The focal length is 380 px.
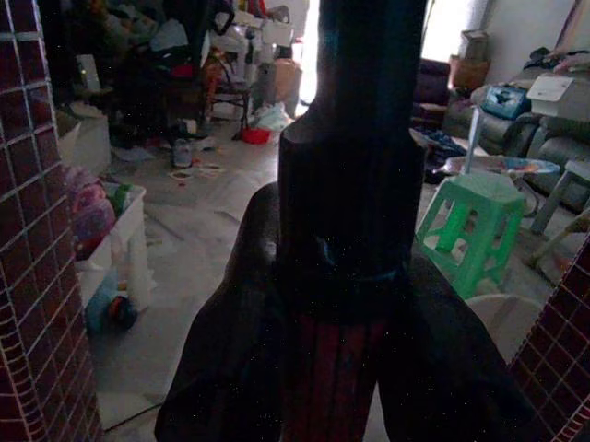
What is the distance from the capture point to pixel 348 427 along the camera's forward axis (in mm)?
80

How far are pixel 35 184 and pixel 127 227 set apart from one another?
1.697 feet

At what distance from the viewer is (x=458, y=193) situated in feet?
4.69

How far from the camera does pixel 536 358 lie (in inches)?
30.46

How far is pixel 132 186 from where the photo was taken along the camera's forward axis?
1.06 metres

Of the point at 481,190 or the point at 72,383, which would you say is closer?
the point at 72,383

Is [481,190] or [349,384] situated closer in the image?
[349,384]

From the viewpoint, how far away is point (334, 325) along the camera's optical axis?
6.5cm

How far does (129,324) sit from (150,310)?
0.317ft

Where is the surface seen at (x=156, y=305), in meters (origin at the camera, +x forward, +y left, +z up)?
(1.193, 0.444, -0.270)

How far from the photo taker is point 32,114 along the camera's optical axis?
44.3cm

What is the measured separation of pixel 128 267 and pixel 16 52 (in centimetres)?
76.7

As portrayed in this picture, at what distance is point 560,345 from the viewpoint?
724 mm

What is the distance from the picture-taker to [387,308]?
6.5 cm

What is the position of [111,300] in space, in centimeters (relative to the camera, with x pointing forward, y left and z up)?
(110.7, 54.6, -23.8)

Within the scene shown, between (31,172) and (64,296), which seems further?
(64,296)

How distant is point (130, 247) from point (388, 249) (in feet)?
3.65
